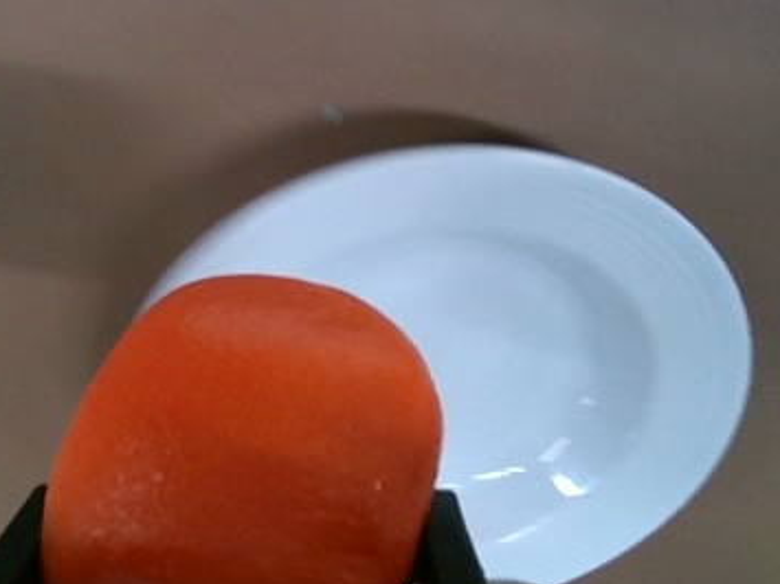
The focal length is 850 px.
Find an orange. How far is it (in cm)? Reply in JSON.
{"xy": [238, 495], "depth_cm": 12.7}
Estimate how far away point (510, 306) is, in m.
0.299
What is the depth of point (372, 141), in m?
0.274
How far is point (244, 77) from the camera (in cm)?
26.1
